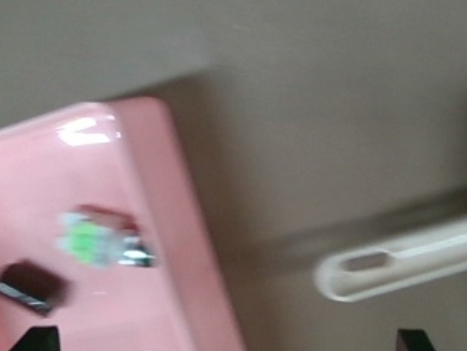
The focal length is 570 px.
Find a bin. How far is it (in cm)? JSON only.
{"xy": [194, 287], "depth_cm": 40.6}
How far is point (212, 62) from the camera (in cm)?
42.6
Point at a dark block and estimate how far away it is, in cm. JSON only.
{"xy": [24, 287], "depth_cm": 49.3}
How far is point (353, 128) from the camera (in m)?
0.416
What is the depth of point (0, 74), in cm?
46.2
